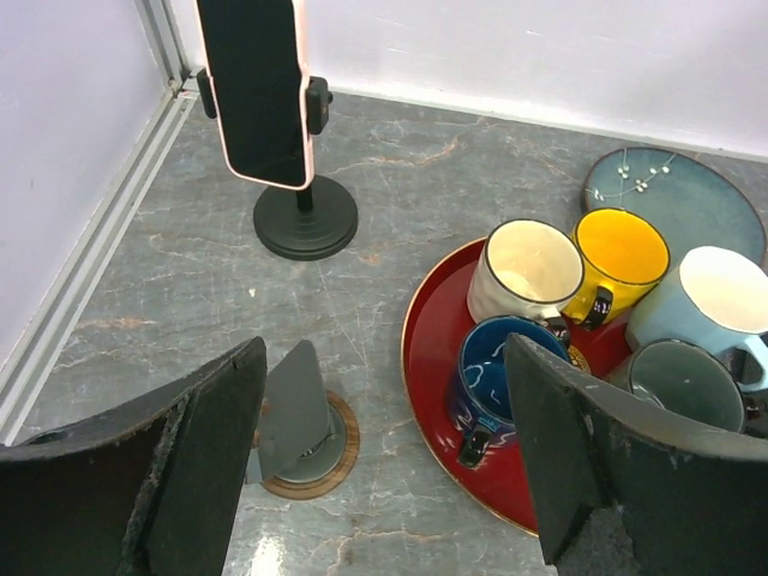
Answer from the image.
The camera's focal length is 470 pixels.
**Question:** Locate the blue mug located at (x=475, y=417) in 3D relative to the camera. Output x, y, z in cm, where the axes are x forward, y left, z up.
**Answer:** (34.7, -6.3, -9.4)

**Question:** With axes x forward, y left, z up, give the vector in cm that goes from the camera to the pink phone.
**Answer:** (30.9, 9.0, 16.6)

